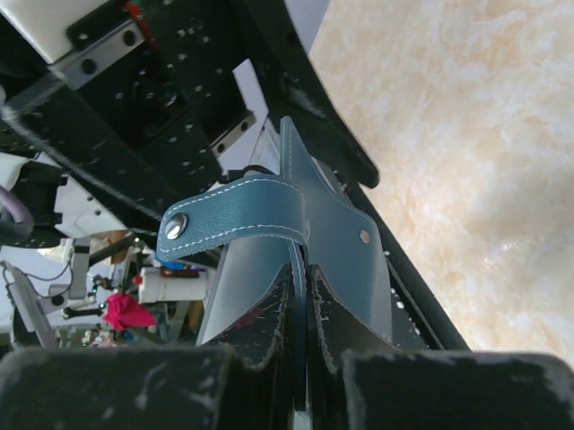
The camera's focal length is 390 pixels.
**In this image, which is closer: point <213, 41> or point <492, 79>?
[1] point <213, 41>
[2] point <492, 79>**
1

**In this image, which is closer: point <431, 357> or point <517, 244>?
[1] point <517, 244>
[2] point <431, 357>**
2

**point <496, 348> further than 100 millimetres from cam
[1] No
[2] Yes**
2

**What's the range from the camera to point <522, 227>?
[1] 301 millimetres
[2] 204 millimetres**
1

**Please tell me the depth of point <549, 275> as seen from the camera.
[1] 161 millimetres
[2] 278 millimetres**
2

